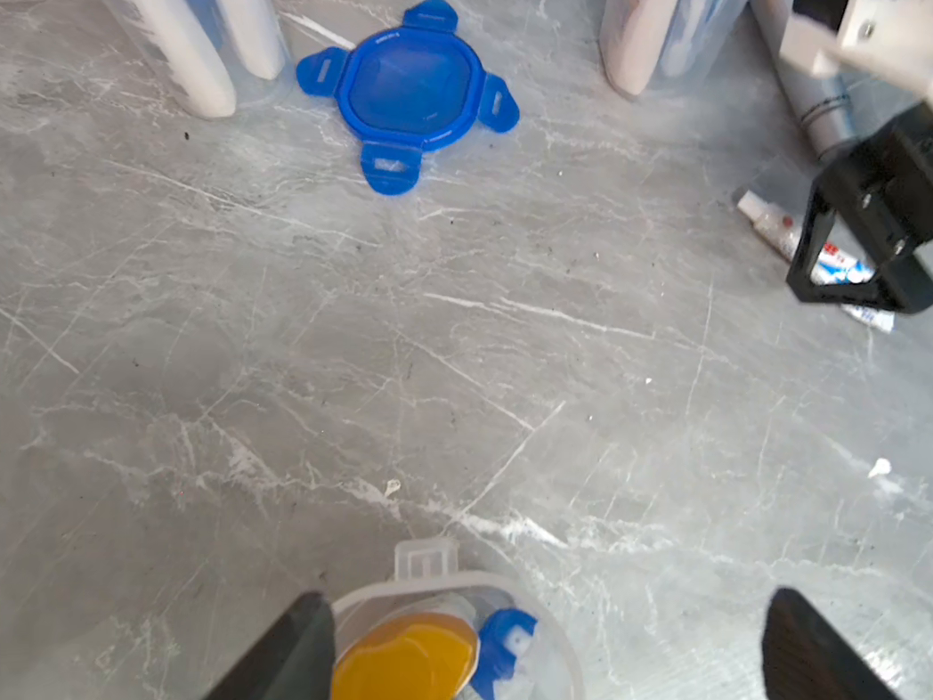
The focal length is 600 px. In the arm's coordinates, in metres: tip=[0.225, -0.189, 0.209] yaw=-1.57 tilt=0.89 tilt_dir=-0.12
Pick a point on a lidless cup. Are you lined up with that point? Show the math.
Lidless cup: at (571, 675)
Where the gripper would land if it went straight down: (488, 583)
Gap right in the image ≈ 0.036 m
Gap up in the image ≈ -0.033 m
Image right, in the arm's axes = (cos(yaw), sin(yaw)) = (cos(-1.57), sin(-1.57)) = (0.001, -1.000)
Image up, in the arm's axes = (-sin(yaw), cos(yaw)) = (1.000, 0.001)
Move = gap right × image right + gap up × image up = 0.036 × (0.001, -1.000) + (-0.033) × (1.000, 0.001) = (-0.033, -0.036) m
Target = tip + move = (0.225, -0.189) + (-0.033, -0.036) = (0.192, -0.225) m
Distance to move = √((-0.033)² + (-0.036)²) = 0.049 m
Lined up (within 0.02 m)? 0.049 ≥ 0.02, so no
